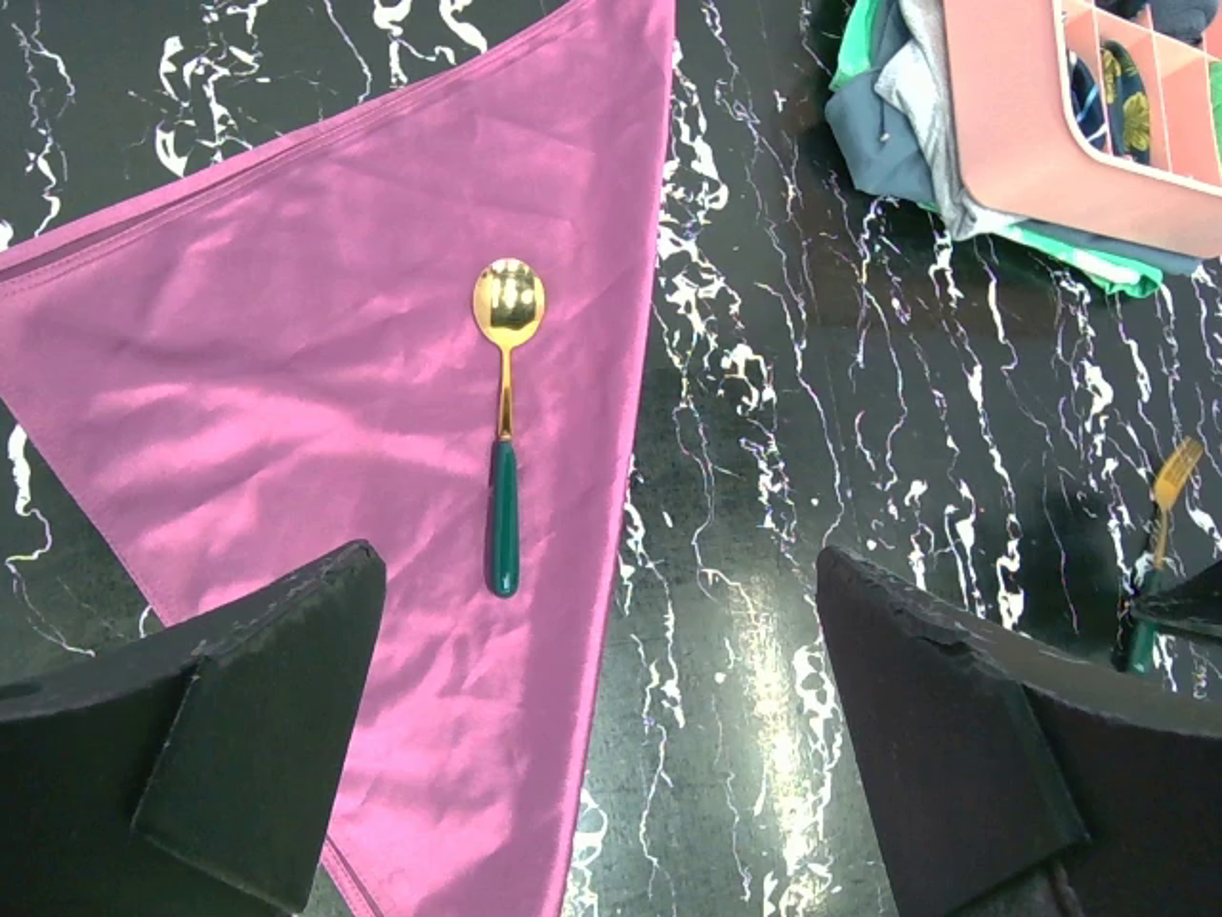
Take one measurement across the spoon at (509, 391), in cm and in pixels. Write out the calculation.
True span ≈ 18.7 cm
Edges: (509, 258), (509, 595)
Apparent span = 595 - 258 = 337 px
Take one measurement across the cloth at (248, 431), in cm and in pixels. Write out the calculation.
True span ≈ 29.6 cm
Edges: (12, 408), (628, 470)
Apparent span = √((628 - 12)² + (470 - 408)²) = 619 px
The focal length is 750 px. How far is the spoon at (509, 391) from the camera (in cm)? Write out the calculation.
Depth = focal length · true span / apparent span = 750 · 18.7 / 337 = 41.6 cm
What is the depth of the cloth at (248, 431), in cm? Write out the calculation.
Depth = focal length · true span / apparent span = 750 · 29.6 / 619 = 35.9 cm
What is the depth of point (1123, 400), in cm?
58.4
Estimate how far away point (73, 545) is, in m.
0.333
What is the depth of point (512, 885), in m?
0.368
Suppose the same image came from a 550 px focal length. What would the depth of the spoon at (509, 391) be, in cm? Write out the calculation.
Depth = focal length · true span / apparent span = 550 · 18.7 / 337 = 30.5 cm
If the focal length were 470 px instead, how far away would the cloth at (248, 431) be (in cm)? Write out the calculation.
Depth = focal length · true span / apparent span = 470 · 29.6 / 619 = 22.5 cm
